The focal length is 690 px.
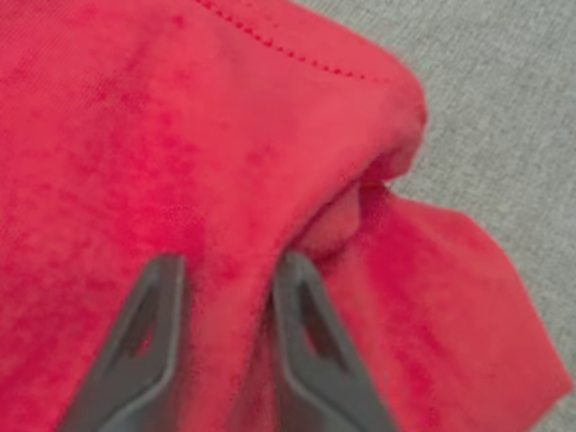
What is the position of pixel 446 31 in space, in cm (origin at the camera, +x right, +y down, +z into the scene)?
(4.6, -5.5, 21.0)

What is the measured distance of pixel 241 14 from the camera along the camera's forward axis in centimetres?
13.9

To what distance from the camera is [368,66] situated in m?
0.14

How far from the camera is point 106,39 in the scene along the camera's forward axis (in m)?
0.12

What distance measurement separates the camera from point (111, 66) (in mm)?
119

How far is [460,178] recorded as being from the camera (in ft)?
0.59

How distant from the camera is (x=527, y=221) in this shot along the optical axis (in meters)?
0.17

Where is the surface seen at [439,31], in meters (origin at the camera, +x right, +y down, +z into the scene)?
(0.044, -0.055, 0.210)

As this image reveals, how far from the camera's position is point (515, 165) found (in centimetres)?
18.5

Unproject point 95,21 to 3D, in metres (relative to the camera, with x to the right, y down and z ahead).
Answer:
(-0.035, -0.036, 0.122)

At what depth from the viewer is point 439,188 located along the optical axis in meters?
0.17

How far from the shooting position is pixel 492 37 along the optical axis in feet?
0.70
